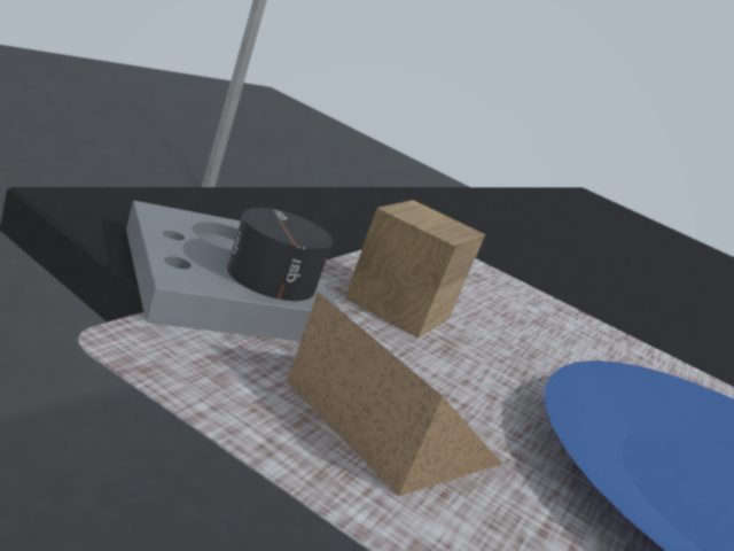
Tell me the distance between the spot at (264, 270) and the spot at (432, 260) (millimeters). 99 millimetres
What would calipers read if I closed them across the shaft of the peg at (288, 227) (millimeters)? 46 millimetres
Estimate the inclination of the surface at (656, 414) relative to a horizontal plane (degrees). 20°
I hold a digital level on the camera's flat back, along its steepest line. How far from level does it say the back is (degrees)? 70°
